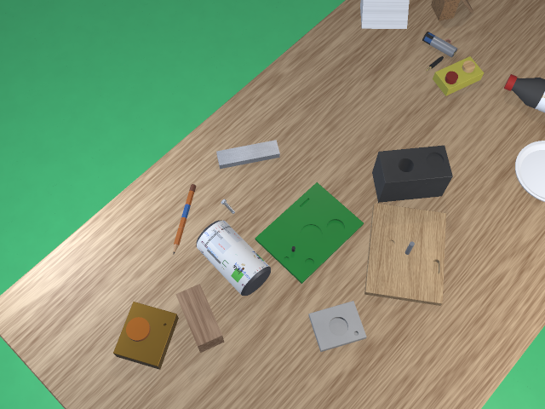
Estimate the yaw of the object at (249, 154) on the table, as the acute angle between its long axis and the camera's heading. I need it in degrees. 77 deg
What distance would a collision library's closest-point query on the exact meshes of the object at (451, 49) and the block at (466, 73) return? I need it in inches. 0.9 in
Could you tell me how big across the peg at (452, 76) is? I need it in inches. 0.9 in
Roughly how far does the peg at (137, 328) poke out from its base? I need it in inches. 0.3 in
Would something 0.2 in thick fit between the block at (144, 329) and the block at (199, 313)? yes
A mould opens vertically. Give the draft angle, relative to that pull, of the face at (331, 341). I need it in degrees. 89 deg
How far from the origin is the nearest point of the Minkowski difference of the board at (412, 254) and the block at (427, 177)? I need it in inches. 0.3 in
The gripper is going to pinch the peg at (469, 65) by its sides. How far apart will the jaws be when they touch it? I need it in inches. 0.9 in
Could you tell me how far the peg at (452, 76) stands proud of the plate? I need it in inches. 0.4 in
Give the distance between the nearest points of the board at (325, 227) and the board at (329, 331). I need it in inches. 2.2 in
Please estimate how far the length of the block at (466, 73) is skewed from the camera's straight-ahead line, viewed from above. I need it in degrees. 61 deg
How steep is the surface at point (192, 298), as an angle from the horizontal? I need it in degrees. 0 deg
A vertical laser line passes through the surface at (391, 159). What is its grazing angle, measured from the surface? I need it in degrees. 90 deg
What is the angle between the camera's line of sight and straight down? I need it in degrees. 26 deg
